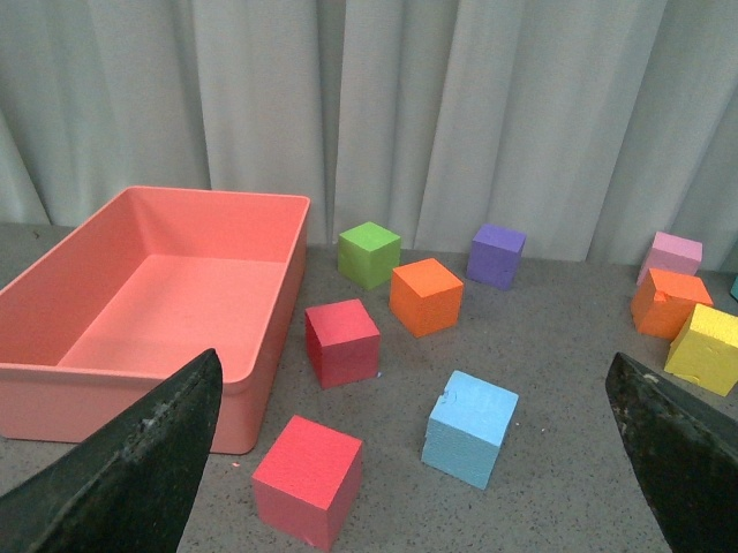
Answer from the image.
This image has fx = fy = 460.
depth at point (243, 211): 24 inches
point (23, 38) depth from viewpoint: 23 inches
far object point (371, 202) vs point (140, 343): point (371, 202)
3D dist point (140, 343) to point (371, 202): 14 inches
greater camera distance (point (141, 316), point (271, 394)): point (141, 316)
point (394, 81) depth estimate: 23 inches
